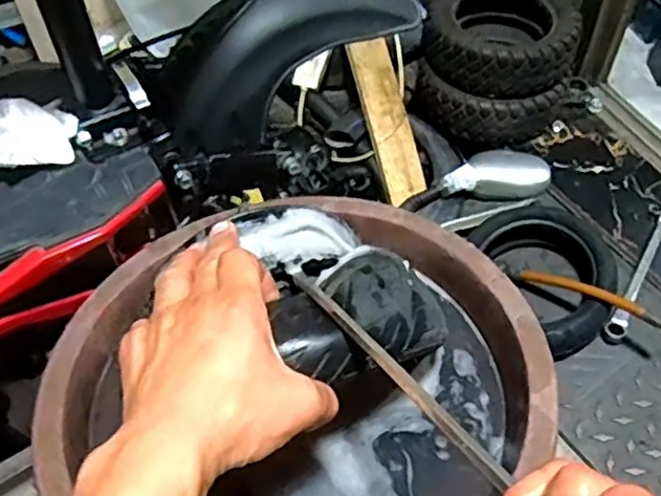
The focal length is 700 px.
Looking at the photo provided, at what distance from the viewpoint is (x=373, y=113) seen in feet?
3.73

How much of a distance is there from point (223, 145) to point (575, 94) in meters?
0.80

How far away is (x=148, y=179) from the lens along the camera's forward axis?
609 millimetres

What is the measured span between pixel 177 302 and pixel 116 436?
9.9 cm

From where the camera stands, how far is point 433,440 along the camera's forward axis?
1.732ft

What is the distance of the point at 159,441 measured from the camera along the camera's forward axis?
0.33 m

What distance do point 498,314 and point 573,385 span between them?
465 millimetres

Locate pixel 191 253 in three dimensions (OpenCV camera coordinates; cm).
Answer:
(-9.4, 0.4, 48.2)

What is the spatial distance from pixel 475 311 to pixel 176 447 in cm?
32.9

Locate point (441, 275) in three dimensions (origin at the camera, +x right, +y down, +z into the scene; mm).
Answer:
(98, 24, 605)

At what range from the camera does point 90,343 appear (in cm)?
55.3

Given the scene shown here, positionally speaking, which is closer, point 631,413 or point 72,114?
point 72,114

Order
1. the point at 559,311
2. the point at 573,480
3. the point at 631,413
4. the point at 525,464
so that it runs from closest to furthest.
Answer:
1. the point at 573,480
2. the point at 525,464
3. the point at 631,413
4. the point at 559,311

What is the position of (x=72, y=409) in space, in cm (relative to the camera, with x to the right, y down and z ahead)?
(-18.8, 11.9, 52.1)

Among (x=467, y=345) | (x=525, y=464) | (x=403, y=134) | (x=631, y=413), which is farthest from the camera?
(x=403, y=134)

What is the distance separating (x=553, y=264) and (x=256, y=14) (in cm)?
60.7

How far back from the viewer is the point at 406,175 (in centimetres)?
113.0

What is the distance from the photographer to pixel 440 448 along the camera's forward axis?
52.5 cm

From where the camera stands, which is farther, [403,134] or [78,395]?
[403,134]

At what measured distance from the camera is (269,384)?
36.7cm

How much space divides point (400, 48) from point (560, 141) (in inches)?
12.56

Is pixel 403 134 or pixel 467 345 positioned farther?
pixel 403 134

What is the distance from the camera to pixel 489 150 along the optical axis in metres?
1.17
